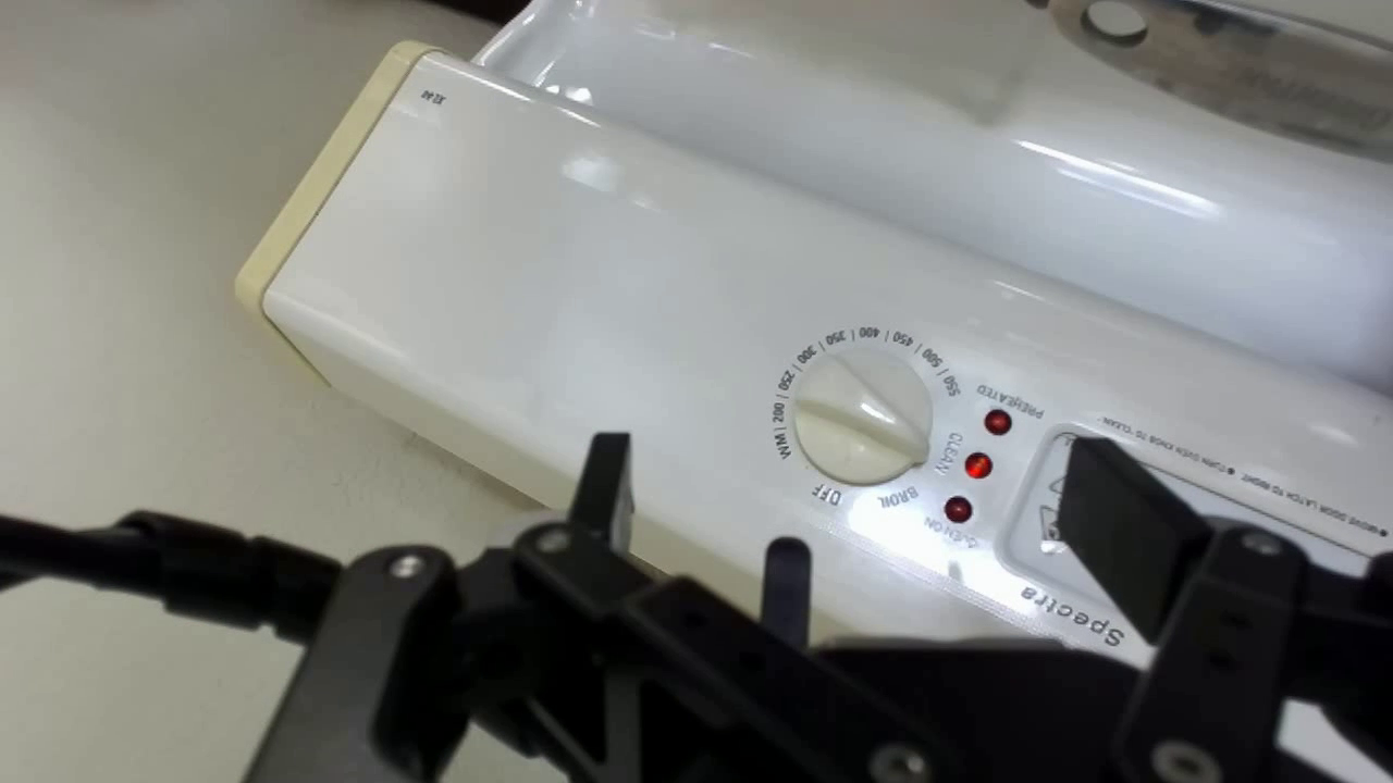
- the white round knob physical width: 2.0 inches
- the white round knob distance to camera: 11.6 inches
